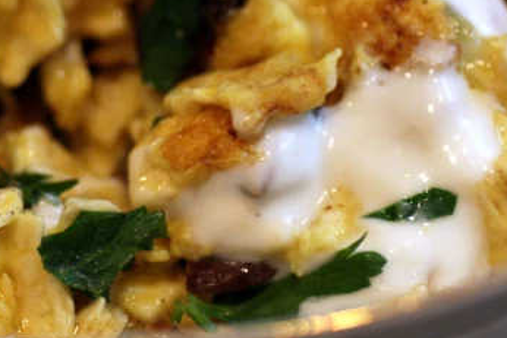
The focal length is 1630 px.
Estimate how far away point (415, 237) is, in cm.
17.8
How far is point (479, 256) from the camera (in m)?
0.18
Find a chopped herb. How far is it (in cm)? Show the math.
Location: (287, 291)
Edges: (172, 321), (386, 262)
Size in pixels = √((386 − 172)² + (321 − 262)²) = 222 px
Real size ≈ 2.4 cm
Distance = focal length × real size / size in pixels = 1630 × 2.4 / 222 = 17.6 cm
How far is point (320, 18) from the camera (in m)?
0.19
